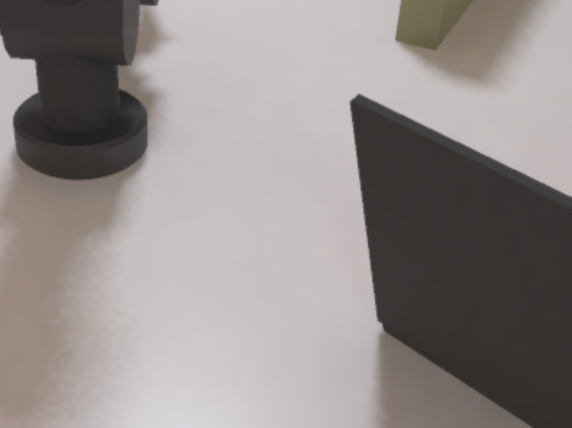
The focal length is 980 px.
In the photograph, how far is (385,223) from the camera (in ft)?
2.033

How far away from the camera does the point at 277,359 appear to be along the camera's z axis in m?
0.691

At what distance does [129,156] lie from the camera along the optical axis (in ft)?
2.844

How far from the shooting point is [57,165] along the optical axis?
844 millimetres

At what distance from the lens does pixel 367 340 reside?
714mm

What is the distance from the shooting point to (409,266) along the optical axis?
2.082ft

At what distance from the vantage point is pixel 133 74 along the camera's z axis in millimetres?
1020

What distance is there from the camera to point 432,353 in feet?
2.267
